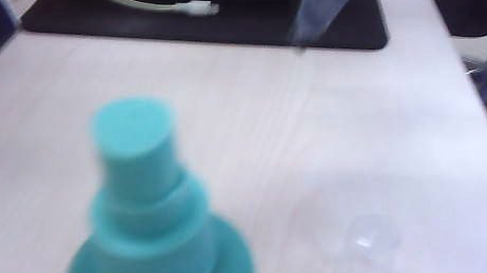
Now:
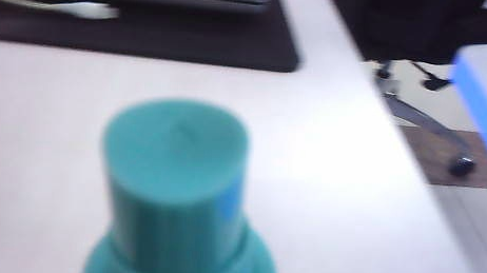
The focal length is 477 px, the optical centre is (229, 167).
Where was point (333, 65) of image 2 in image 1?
[421, 41]
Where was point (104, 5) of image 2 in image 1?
[208, 2]
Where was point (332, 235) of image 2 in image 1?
[405, 191]
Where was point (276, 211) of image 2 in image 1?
[355, 170]
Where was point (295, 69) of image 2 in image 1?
[382, 47]
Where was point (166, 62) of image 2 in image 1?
[262, 48]
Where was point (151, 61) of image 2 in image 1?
[249, 48]
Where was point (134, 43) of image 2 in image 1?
[235, 33]
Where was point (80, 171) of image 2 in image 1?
[192, 139]
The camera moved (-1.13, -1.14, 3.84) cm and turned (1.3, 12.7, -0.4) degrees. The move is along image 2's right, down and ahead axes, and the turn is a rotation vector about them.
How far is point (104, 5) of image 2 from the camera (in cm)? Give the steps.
In image 1: (208, 2)
Lens distortion: small
Corrected for the turn = (208, 2) rotated by (-1.3, -12.7, 0.4) degrees = (101, 8)
Parallax in x = 101 - 104 = -3 px, too small to triangulate
Estimated depth ≈ 30.8 cm
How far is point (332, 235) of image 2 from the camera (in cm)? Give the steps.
In image 1: (405, 191)
Lens distortion: small
Corrected for the turn = (405, 191) rotated by (-1.3, -12.7, 0.4) degrees = (292, 201)
Parallax in x = 292 - 332 = -40 px
Pixels from centre = 292 - 229 = 63 px
Depth = (focal length * move right - pixels from centre * move ahead) / parallax = (477 * (-1.13) - 63 * 3.84) / (-40) = (-539.01 - 241.92) / (-40) = -780.93 / (-40) = 19.5 cm
